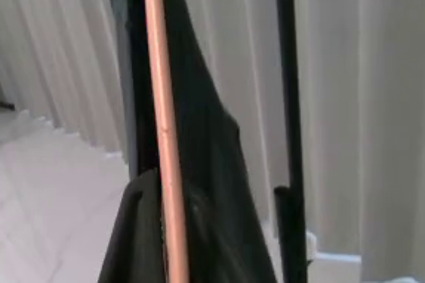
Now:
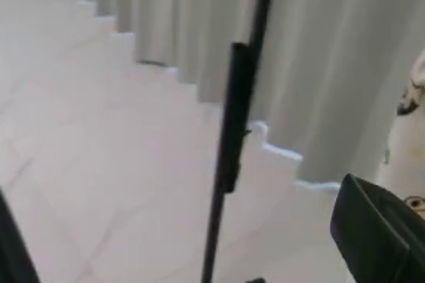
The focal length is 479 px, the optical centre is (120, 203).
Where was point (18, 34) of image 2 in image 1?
[56, 196]
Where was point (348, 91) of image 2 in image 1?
[388, 188]
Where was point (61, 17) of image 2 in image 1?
[92, 172]
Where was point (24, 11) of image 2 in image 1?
[58, 174]
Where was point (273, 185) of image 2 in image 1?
out of view
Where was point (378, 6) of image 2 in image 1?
[391, 109]
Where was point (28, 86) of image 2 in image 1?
[76, 243]
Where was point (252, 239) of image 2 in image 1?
out of view
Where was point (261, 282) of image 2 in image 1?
out of view
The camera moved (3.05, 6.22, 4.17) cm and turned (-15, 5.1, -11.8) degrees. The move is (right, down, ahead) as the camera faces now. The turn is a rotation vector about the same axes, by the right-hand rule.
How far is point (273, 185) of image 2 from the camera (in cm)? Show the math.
Match in image 1: out of view, so can't triangulate
Depth ≈ 152.0 cm
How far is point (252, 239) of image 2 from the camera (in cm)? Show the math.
Match in image 1: out of view, so can't triangulate
Depth ≈ 137.6 cm
